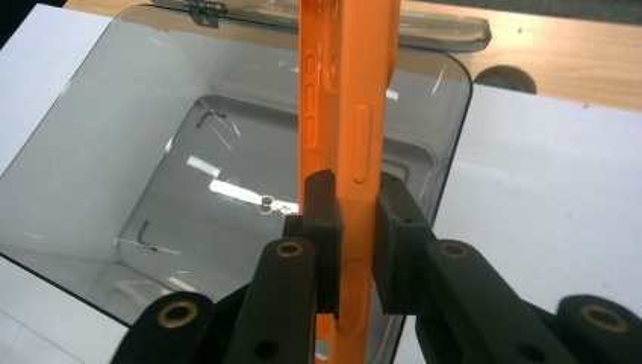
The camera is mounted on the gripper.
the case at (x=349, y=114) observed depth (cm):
8.0
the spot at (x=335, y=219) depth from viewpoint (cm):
7.8
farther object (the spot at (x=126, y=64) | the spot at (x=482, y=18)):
spot at (x=482, y=18)
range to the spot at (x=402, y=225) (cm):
7.4
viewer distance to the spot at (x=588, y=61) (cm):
27.2
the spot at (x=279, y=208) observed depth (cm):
25.3
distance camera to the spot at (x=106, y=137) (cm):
24.1
